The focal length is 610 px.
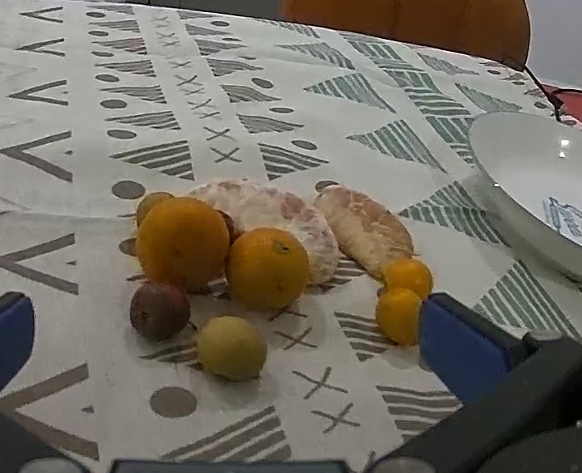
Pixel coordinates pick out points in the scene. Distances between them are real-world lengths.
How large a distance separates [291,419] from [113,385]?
7.2cm

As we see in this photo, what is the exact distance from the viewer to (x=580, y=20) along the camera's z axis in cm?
120.1

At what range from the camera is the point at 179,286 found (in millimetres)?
270

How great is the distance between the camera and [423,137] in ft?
1.576

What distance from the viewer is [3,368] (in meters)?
0.115

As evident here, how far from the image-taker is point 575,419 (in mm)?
89

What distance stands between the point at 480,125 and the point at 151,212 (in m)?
0.278

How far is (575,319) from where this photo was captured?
1.113ft

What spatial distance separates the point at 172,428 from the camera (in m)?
0.220

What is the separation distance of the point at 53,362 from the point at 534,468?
20.6 cm

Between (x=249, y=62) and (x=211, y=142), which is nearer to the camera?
(x=211, y=142)

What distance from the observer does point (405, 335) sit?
0.934 ft

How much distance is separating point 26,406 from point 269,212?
0.167 m

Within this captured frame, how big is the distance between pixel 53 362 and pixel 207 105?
0.250 meters

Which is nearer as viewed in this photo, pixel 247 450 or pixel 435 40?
pixel 247 450

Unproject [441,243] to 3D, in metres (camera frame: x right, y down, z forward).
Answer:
(0.092, 0.006, 0.363)

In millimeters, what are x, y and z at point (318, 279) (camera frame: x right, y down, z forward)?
(14, 22, 306)

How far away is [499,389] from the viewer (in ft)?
0.273

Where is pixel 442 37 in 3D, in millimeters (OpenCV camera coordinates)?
(268, -335, 980)

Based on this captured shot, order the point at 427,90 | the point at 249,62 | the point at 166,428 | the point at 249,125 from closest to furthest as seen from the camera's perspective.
the point at 166,428 < the point at 249,125 < the point at 249,62 < the point at 427,90

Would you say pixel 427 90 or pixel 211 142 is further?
pixel 427 90

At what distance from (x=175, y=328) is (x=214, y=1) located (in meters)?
1.725

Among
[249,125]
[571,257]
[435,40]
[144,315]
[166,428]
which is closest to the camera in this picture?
[166,428]
